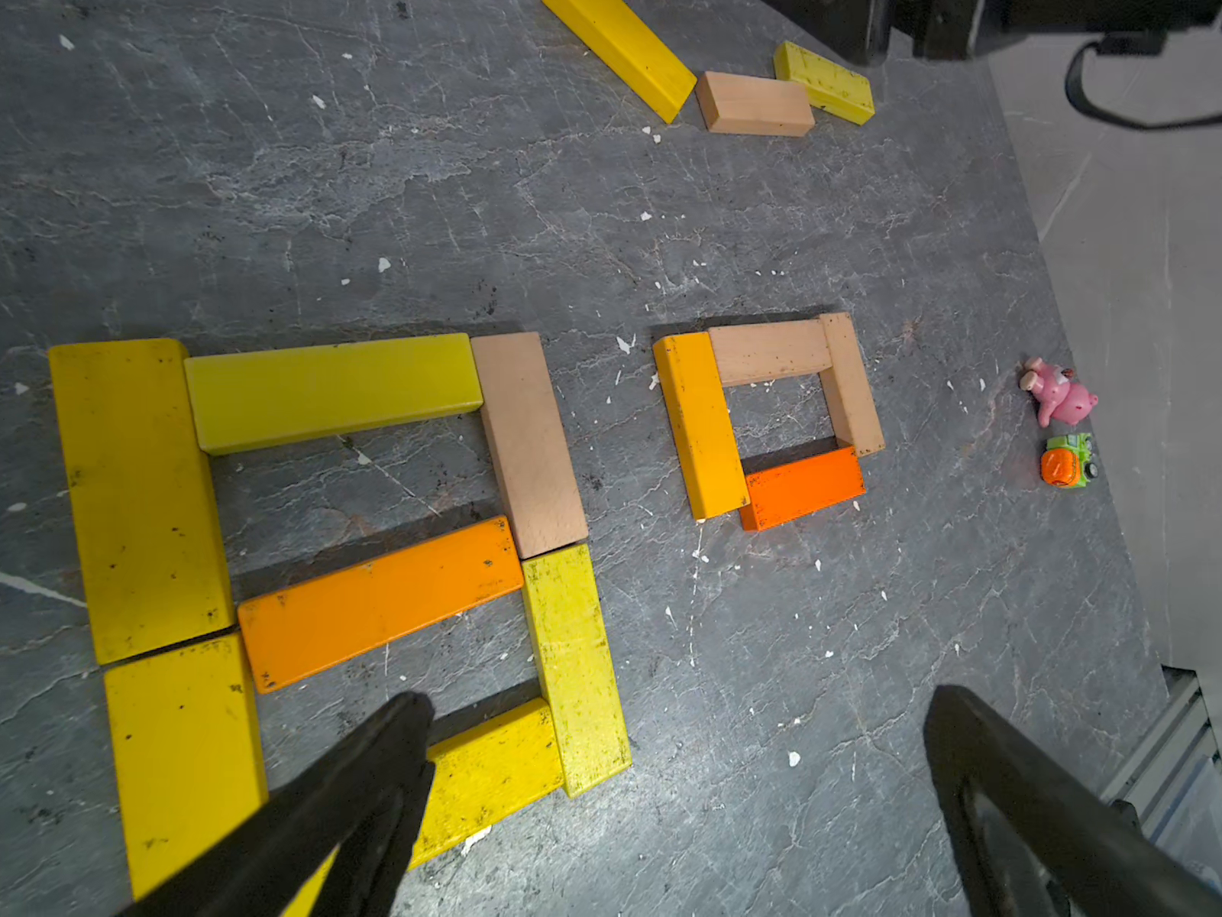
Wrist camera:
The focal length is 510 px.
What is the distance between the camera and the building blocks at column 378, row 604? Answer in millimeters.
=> 182 mm
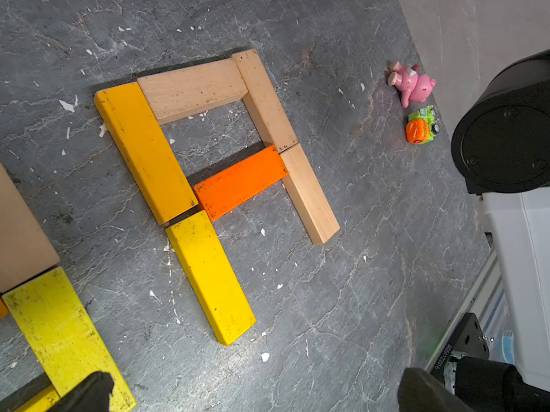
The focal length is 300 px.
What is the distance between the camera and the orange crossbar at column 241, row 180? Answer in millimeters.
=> 244 mm
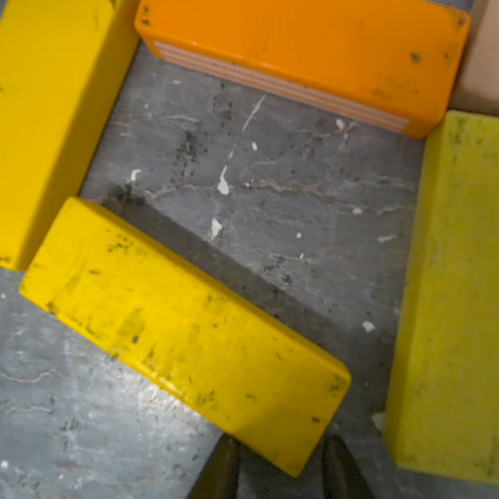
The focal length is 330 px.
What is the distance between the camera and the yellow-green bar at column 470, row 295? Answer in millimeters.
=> 85 mm
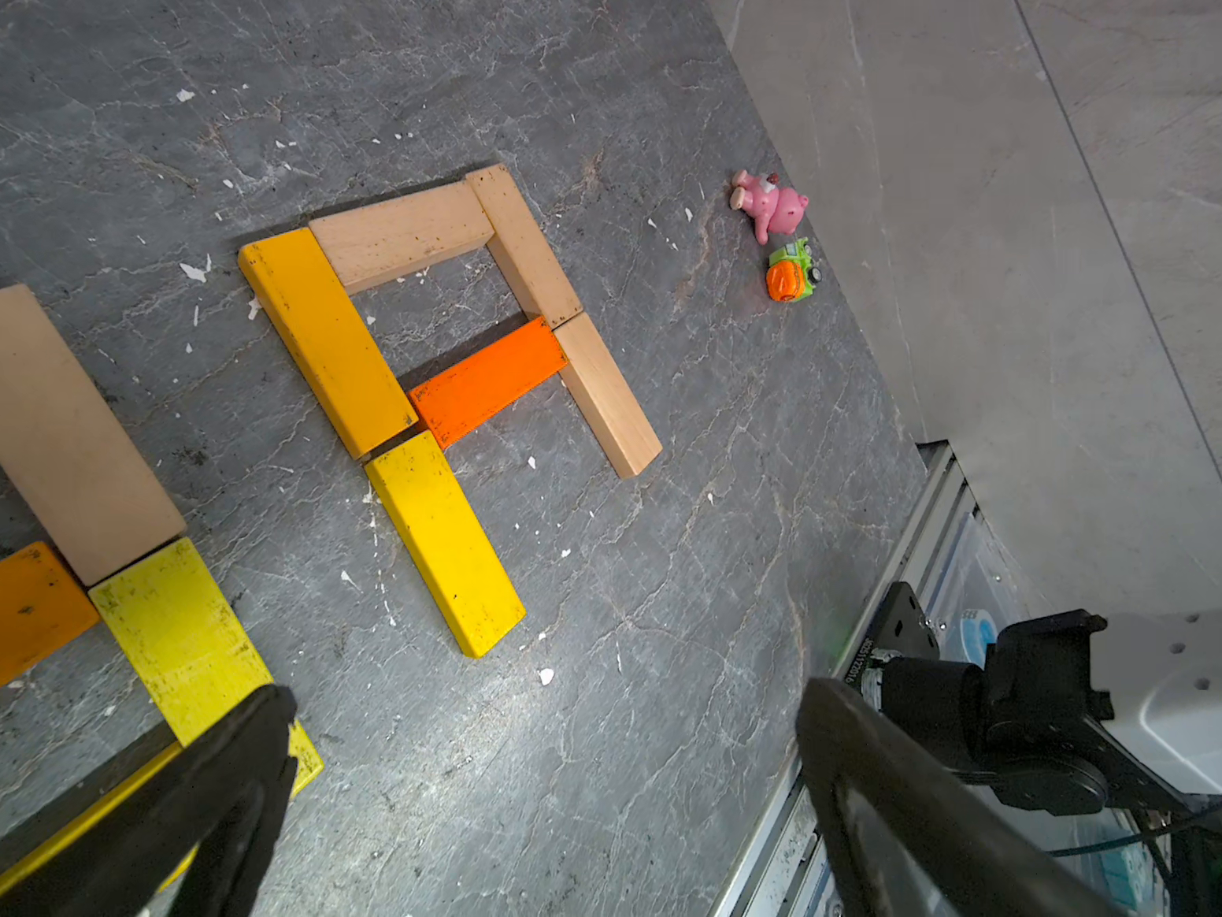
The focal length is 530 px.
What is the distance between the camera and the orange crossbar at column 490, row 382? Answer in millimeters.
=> 258 mm
